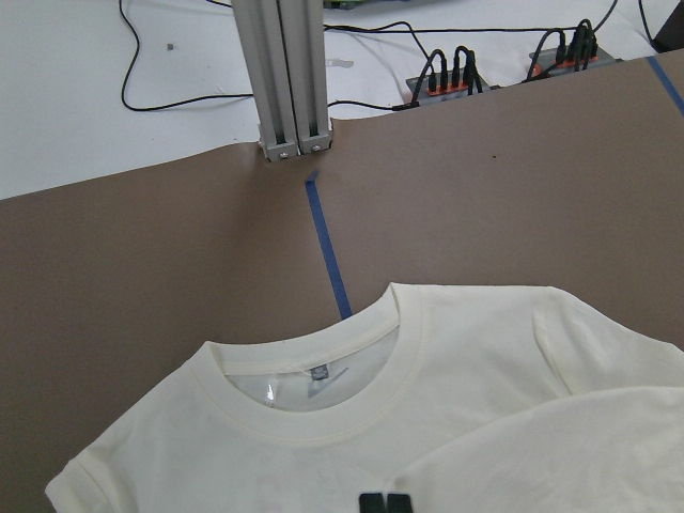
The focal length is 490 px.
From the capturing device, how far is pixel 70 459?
1.249 feet

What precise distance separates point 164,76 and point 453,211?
452mm

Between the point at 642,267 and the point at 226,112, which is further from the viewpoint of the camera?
the point at 226,112

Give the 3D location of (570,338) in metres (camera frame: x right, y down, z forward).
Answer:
(0.191, 0.070, 0.416)

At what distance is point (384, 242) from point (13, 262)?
33.7 cm

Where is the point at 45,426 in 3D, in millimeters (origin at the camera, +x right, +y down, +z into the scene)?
(-236, 136, 390)

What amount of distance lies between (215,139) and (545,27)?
1.621 feet

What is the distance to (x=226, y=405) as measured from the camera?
0.39 metres

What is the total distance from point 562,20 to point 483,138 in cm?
35.4

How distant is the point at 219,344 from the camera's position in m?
0.41

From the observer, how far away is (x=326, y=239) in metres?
0.46

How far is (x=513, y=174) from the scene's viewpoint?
483 mm

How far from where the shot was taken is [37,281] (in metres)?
0.44

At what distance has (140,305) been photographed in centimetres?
43.1

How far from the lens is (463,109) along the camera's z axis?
51.5cm

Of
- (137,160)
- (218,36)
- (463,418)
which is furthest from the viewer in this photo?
(218,36)

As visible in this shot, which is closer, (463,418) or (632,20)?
(463,418)

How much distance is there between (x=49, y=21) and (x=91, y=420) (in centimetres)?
61.4

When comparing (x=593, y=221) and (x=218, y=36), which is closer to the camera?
(x=593, y=221)

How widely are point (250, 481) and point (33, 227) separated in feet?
1.01

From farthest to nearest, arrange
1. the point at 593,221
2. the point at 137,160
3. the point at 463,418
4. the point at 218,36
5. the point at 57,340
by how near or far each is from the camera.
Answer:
the point at 218,36 → the point at 137,160 → the point at 593,221 → the point at 57,340 → the point at 463,418

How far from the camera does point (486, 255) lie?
0.45 meters

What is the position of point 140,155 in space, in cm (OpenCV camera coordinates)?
(-25.4, -12.4, 61.8)
